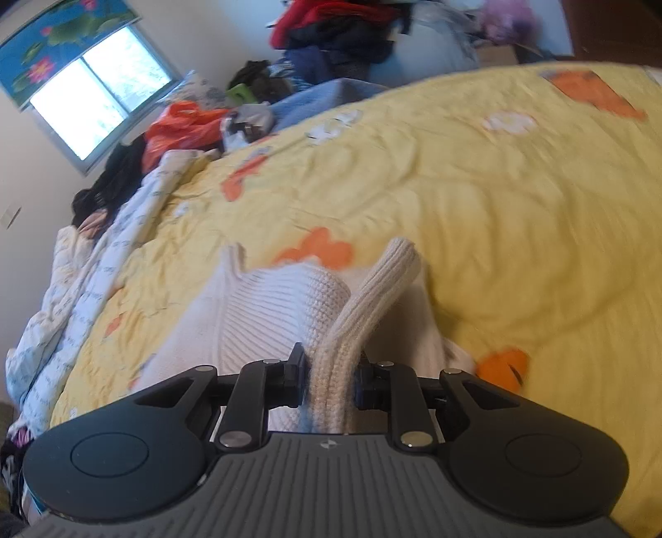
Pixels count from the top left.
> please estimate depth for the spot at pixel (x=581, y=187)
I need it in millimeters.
Depth: 172 mm.
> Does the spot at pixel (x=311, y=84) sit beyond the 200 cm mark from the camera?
No
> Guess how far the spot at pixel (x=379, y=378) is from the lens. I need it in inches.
Somewhere near 3.6 in.
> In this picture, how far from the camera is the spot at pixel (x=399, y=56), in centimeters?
Somewhere near 118.6 cm.
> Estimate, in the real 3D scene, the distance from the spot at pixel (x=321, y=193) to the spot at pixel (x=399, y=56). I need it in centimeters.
Just about 132.5 cm.
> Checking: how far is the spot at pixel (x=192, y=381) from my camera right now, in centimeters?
Estimated at 7.8 cm.
